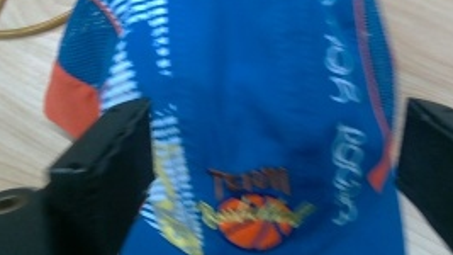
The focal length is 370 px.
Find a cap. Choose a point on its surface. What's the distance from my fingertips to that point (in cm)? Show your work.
Where the fingertips would meet: at (274, 118), depth ≈ 11.2 cm
Cap: at (224, 26), depth ≈ 13.8 cm
Forward = object depth - fingertip depth = 13.8 - 11.2 = 2.6 cm
Right of the fingertips ≈ -1.7 cm
Down from the fingertips ≈ -3.3 cm
Distance = sqrt(forward^2 + right^2 + down^2) = sqrt(2.6^2 + (-1.7)^2 + (-3.3)^2) = 4.5 cm
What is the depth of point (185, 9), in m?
0.140
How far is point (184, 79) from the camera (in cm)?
13.4
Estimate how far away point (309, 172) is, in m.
0.143
